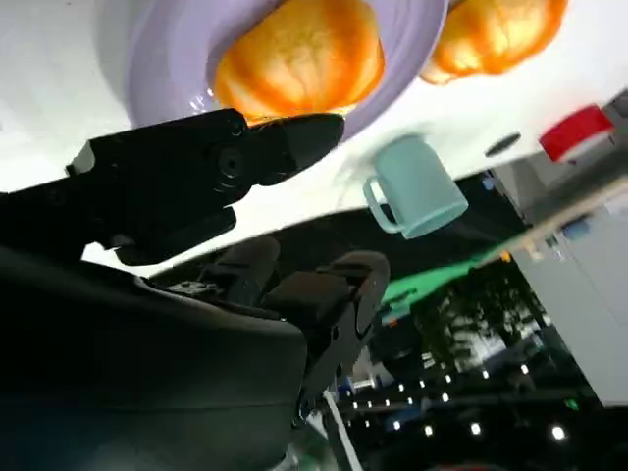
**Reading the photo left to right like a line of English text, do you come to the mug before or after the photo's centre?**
After.

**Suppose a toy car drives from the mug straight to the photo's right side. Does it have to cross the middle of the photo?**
No.

